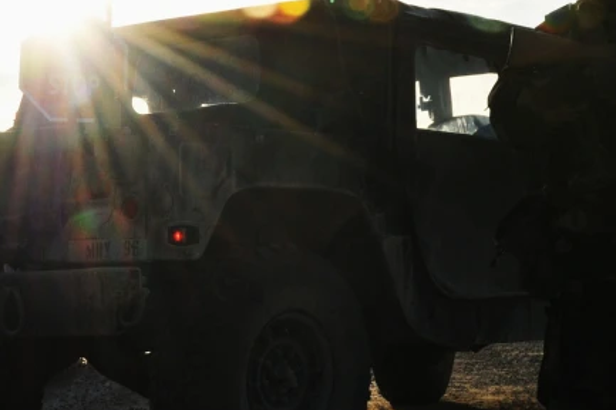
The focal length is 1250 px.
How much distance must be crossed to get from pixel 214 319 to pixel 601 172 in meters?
2.03

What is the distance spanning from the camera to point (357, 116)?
555cm

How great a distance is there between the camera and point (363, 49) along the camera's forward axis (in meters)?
5.64

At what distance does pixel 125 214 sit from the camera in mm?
4518

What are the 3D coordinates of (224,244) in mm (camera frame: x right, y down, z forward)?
(-326, 151, 4880)

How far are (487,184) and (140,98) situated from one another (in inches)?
70.0

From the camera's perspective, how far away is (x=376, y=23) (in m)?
5.58

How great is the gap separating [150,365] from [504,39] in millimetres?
2643

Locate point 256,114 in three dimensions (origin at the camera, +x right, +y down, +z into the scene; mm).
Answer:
(-236, -416, 5748)

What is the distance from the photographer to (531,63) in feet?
9.63

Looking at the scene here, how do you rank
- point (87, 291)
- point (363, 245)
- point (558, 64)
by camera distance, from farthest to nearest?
point (363, 245)
point (87, 291)
point (558, 64)

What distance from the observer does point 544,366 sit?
9.55 feet

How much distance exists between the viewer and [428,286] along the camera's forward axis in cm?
544

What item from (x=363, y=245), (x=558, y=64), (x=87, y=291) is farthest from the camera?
(x=363, y=245)

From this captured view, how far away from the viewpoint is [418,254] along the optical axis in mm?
5395

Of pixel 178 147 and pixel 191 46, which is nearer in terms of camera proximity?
pixel 178 147

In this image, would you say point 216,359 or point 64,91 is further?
point 64,91

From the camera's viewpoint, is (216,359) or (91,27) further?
(91,27)

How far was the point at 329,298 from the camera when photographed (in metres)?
4.98

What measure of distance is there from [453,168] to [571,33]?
2713 mm

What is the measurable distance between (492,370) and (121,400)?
2933mm

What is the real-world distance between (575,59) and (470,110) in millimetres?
3081

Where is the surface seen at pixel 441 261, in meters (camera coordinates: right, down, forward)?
(0.59, 0.25, 5.50)
